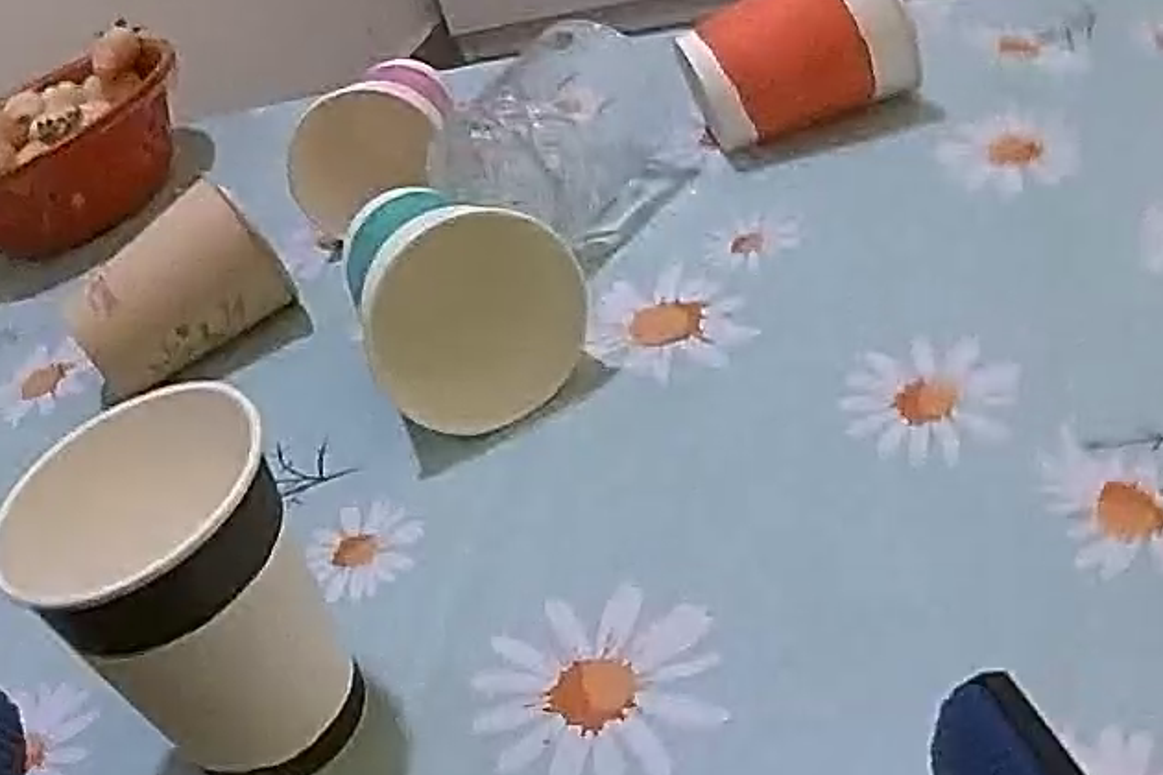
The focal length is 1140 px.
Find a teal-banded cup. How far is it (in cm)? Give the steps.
Pixel: (467, 298)
Edges: (350, 289), (583, 349)
Span in pixels = √((583 − 350)² + (349 − 289)²) = 241 px
Physical span ≈ 8.0 cm
Distance from the camera = focal length × physical span / span in pixels = 1140 × 8.0 / 241 = 37.8 cm
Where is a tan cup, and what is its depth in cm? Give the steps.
Pixel: (202, 274)
Edges: (83, 349), (258, 232)
Span in pixels = √((258 − 83)² + (349 − 232)²) = 211 px
Physical span ≈ 8.7 cm
Distance from the camera = focal length × physical span / span in pixels = 1140 × 8.7 / 211 = 47.0 cm
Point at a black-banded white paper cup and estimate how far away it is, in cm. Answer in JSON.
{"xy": [202, 631], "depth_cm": 25.0}
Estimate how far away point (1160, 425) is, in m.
0.279
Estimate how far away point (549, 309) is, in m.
0.370
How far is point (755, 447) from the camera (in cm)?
33.2
